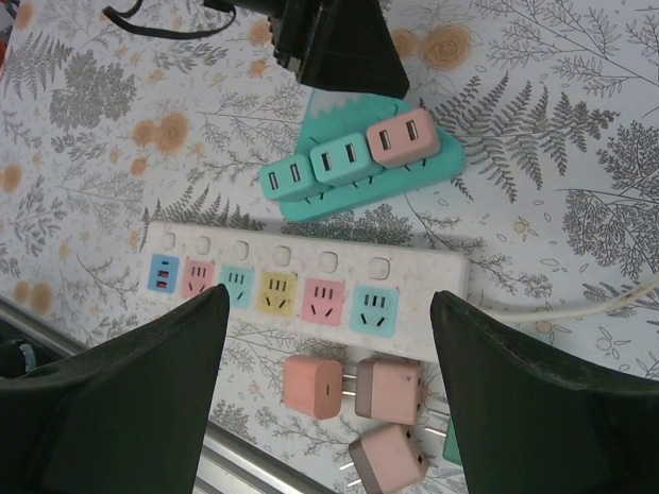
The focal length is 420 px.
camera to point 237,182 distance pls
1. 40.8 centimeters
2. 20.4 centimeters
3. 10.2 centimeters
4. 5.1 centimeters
1
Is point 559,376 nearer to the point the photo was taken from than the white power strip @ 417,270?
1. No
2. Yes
2
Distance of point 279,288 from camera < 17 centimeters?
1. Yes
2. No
2
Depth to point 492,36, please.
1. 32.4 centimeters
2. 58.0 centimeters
1
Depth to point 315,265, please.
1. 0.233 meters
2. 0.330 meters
2
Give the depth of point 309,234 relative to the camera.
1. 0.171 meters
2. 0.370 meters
2
